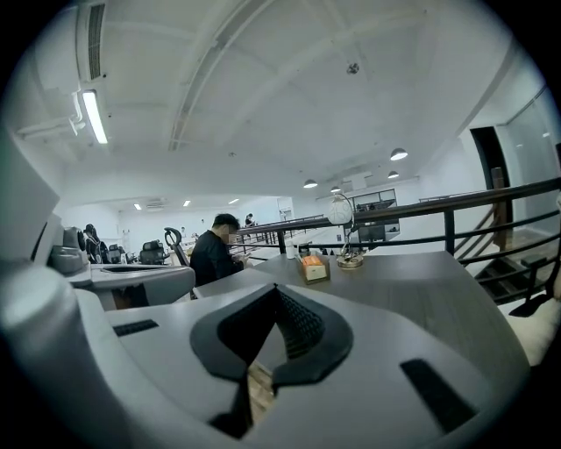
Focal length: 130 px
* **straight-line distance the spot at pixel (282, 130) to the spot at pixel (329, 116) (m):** 1.3
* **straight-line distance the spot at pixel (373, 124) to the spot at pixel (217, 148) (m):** 4.5
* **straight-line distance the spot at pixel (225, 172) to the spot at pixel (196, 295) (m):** 3.8
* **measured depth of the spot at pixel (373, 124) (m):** 2.7
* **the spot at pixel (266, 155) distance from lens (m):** 4.1
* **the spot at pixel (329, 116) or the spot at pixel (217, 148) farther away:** spot at pixel (217, 148)
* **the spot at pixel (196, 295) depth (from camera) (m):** 0.6
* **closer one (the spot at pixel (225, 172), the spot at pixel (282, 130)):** spot at pixel (282, 130)
